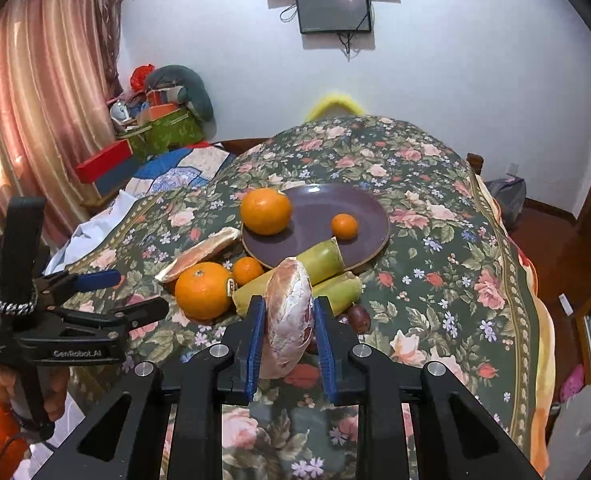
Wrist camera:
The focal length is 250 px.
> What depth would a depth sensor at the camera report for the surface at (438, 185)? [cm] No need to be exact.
approximately 43 cm
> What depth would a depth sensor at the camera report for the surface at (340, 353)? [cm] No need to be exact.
approximately 8 cm
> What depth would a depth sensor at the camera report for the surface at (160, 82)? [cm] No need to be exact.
approximately 128 cm
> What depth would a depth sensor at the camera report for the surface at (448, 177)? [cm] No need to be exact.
approximately 45 cm
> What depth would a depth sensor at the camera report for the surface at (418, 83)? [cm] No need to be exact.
approximately 108 cm
